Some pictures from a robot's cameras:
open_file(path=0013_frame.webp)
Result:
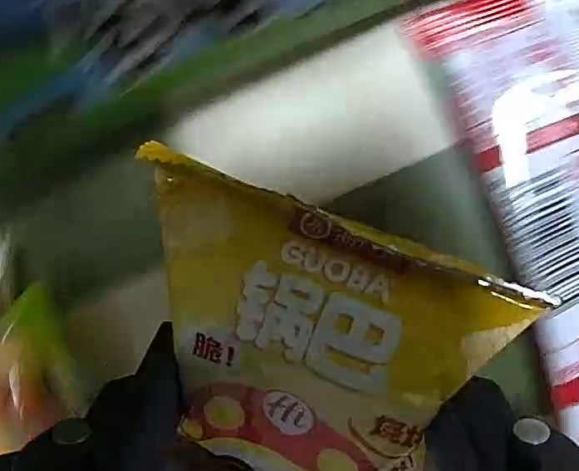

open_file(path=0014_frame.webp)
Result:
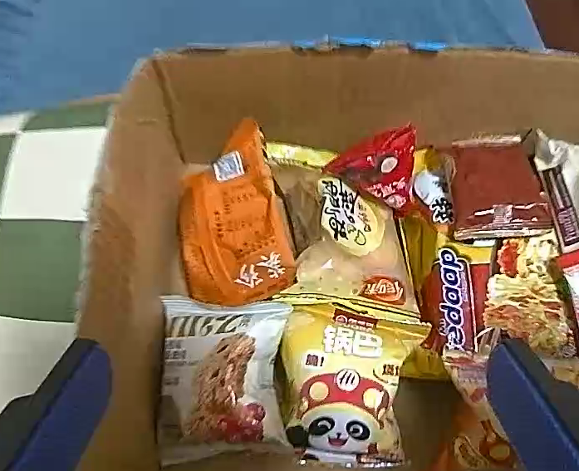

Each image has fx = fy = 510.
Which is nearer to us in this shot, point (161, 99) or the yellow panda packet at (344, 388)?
The yellow panda packet at (344, 388), it seems.
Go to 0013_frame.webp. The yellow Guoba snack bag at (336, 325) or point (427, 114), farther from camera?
Point (427, 114) is the more distant one.
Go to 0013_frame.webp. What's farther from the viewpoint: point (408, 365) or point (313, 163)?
It's point (313, 163).
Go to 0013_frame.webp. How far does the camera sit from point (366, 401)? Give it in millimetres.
Its depth is about 97 millimetres.
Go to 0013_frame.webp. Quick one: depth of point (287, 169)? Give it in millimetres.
The camera is 148 millimetres from point (287, 169).
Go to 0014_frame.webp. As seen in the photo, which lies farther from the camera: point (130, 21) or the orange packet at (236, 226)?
Point (130, 21) is further away.
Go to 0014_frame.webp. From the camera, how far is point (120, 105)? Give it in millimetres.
Depth: 244 millimetres.
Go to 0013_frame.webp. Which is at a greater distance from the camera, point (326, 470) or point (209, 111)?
Point (209, 111) is farther.
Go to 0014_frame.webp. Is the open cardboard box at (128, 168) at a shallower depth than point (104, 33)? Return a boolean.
True
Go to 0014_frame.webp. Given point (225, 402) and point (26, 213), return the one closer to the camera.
It looks like point (225, 402) is nearer.
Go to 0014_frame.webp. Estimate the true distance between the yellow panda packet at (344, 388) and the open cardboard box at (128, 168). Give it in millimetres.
Around 152 millimetres, point to point.
